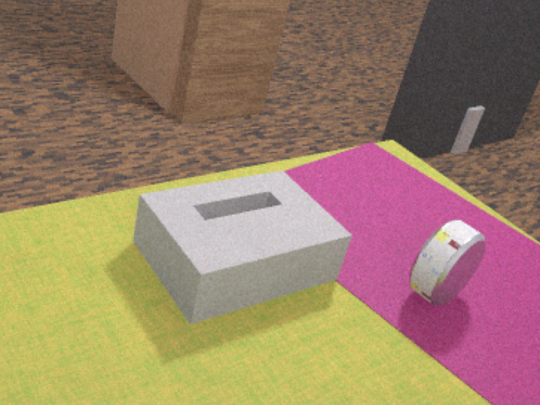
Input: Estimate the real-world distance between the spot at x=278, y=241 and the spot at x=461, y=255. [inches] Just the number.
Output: 6.9
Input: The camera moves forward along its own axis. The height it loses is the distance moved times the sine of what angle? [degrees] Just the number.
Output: 32
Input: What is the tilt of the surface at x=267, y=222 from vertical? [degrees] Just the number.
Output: 90
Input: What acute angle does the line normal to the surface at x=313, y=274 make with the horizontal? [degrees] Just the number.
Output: 0
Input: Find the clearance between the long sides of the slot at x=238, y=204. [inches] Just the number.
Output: 1.0
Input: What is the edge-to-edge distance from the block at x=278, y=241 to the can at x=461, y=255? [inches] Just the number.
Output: 2.5
